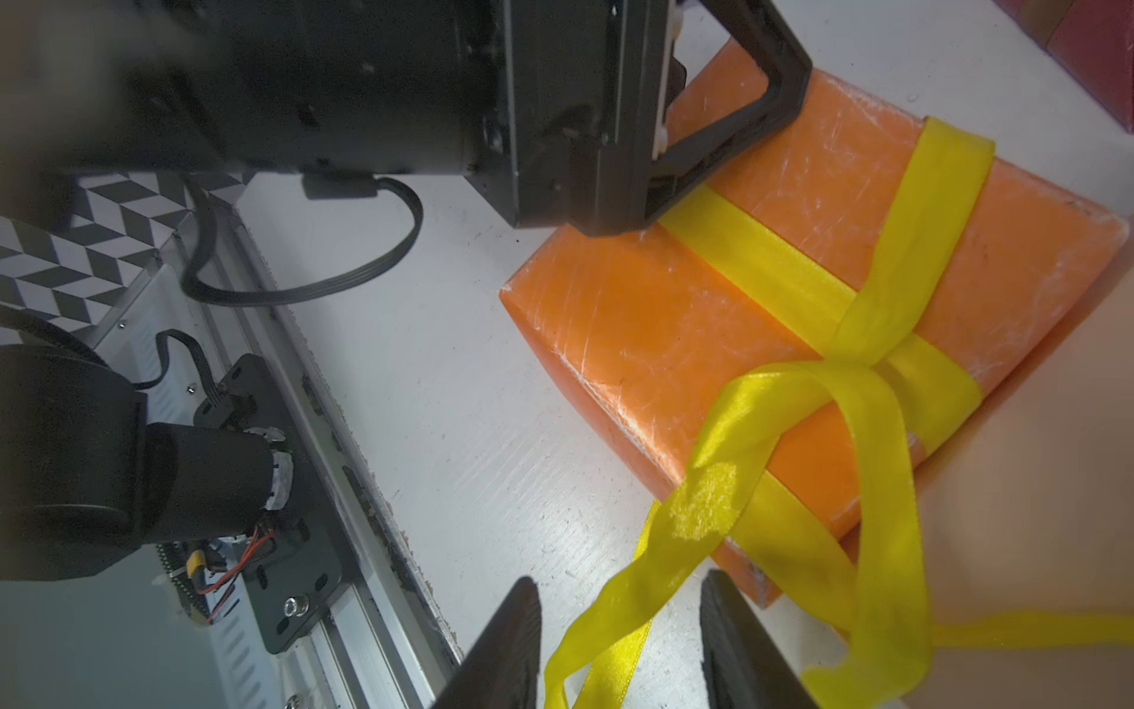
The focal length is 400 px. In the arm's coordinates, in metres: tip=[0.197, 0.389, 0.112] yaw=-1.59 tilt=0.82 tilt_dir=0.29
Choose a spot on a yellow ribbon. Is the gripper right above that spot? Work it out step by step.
Yellow ribbon: at (799, 289)
Spot straight below the gripper: (667, 550)
Gap right in the picture ≈ 0.053 m
Gap up in the picture ≈ 0.077 m
Picture right, in the arm's axes = (cos(yaw), sin(yaw)) = (cos(-1.59), sin(-1.59)) = (-0.019, -1.000)
Picture up, in the arm's axes = (-sin(yaw), cos(yaw)) = (1.000, -0.019)
Move = gap right × picture right + gap up × picture up = 0.053 × (-0.019, -1.000) + 0.077 × (1.000, -0.019) = (0.076, -0.054) m
Target = tip + move = (0.197, 0.389) + (0.076, -0.054) = (0.273, 0.335) m
Distance to move = √(0.076² + (-0.054)²) = 0.093 m
Lined up (within 0.02 m)? 0.093 ≥ 0.02, so no
